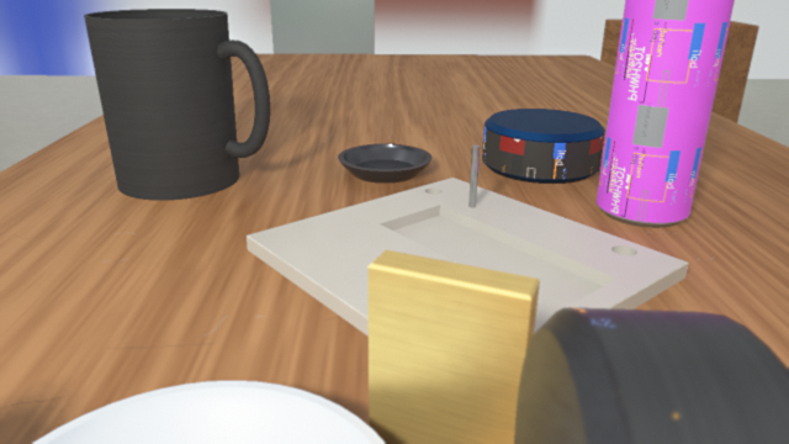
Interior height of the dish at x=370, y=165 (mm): 9
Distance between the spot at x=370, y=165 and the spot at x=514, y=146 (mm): 103
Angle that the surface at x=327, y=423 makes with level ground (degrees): 56
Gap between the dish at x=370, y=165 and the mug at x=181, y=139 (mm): 55
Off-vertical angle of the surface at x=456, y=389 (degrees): 0
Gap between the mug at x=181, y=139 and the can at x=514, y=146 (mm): 152
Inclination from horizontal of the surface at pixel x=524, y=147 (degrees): 90
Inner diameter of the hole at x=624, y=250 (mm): 12
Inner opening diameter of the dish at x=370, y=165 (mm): 59
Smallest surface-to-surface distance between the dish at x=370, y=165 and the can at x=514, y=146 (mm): 40
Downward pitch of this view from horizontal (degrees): 23
